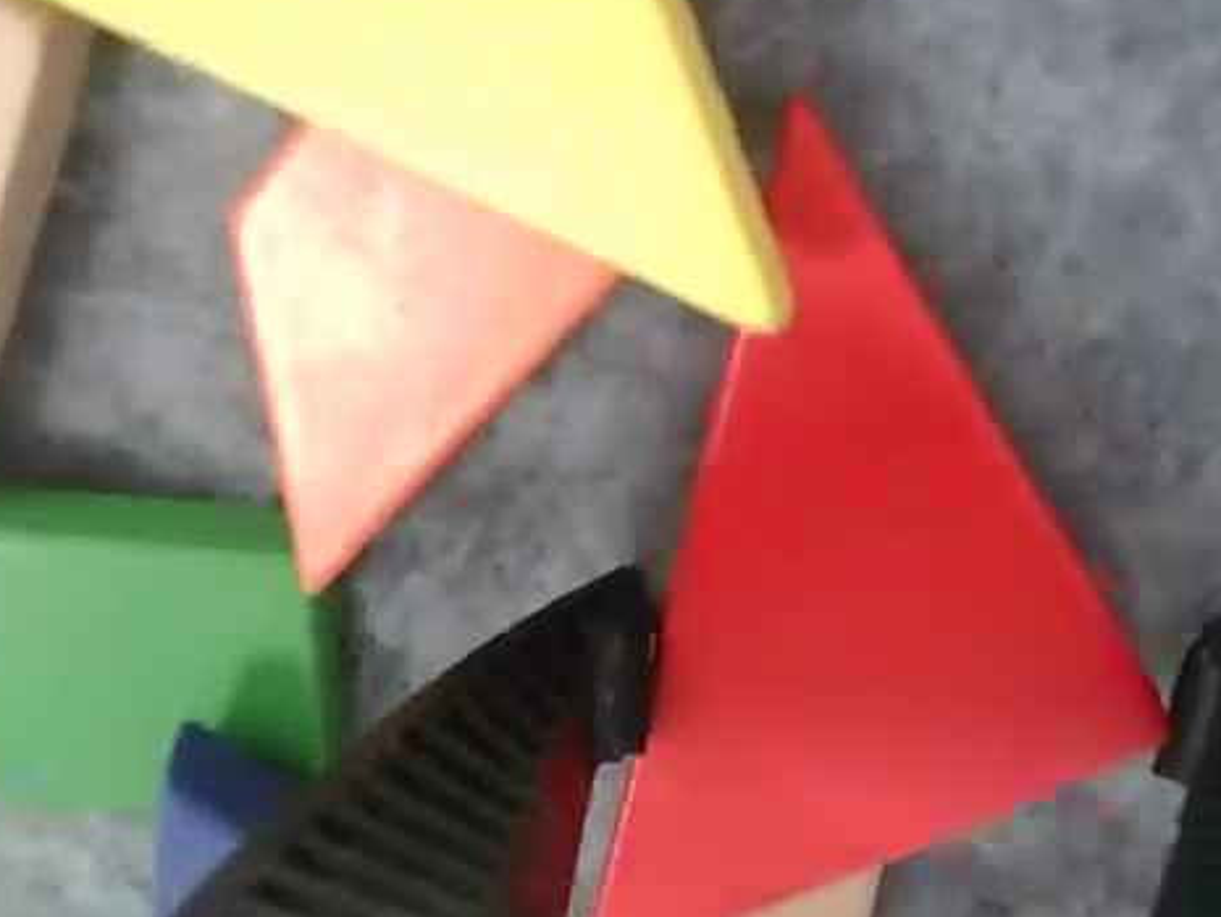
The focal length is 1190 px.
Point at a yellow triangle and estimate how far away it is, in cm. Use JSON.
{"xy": [379, 6], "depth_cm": 7.7}
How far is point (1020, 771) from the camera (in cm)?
11.5
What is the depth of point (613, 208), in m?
0.079
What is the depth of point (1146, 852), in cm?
13.2
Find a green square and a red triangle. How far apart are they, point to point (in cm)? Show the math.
Green square: at (101, 634), depth ≈ 11.4 cm
Red triangle: at (891, 558), depth ≈ 10.7 cm
Offset in the image plane ≈ 7.5 cm
Depth offset = 11.4 − 10.7 = 0.7 cm
Total distance = √(offset in the image plane² + depth offset²) = √(7.5² + 0.7²) = 7.5 cm
